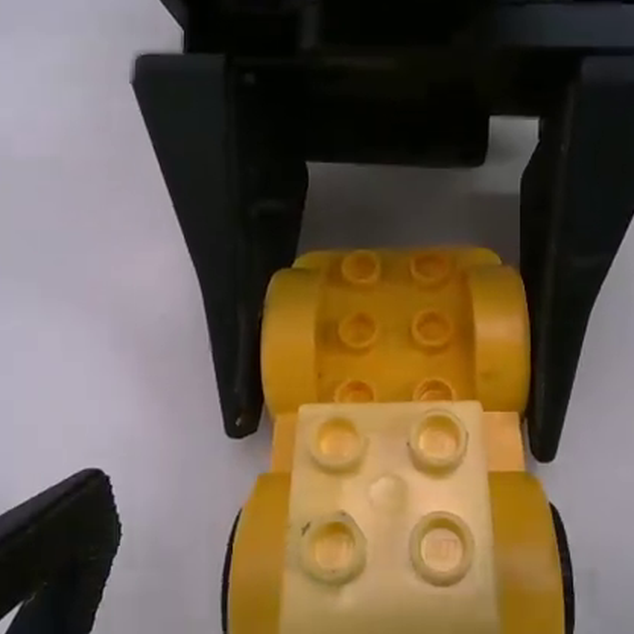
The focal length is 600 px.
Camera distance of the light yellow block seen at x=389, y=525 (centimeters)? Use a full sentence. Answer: The estimated depth of the light yellow block seen at x=389, y=525 from the camera is 9.4 centimetres.
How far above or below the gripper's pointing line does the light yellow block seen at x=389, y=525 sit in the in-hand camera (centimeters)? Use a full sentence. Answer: On the wrist cam picture, the light yellow block seen at x=389, y=525 is away from where the fingers aim, vertically, by 0.3 centimetres down.
